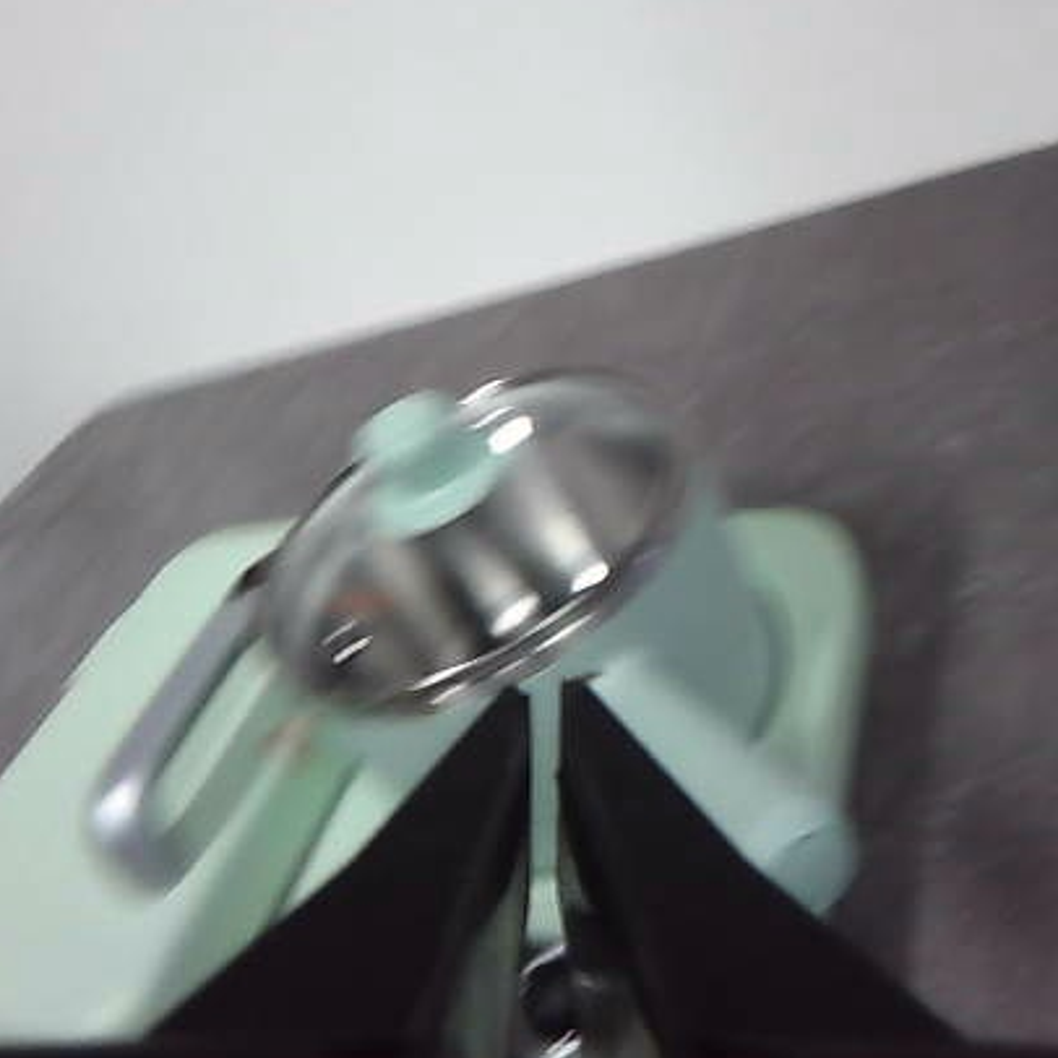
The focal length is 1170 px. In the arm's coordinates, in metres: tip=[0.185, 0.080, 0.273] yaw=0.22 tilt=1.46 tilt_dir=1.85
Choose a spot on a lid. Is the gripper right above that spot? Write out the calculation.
Lid: pixel (480, 538)
Going straight down, the gripper lands: below the picture
Gap right in the picture: about -0.079 m
Gap up in the picture: about 0.242 m
Picture right, in the arm's axes = (cos(yaw), sin(yaw)) = (cos(0.22), sin(0.22)) = (0.976, 0.218)
Picture up, in the arm's axes = (-sin(yaw), cos(yaw)) = (-0.218, 0.976)
Move = gap right * picture right + gap up * picture up = -0.079 * (0.976, 0.218) + 0.242 * (-0.218, 0.976) = (-0.130, 0.219) m
Goal = tip + move = (0.185, 0.080) + (-0.130, 0.219) = (0.055, 0.299) m
Length of the move = sqrt((-0.130)^2 + 0.219^2) = 0.255 m
Lined up (within 0.02 m)? 0.255 >= 0.02, so no
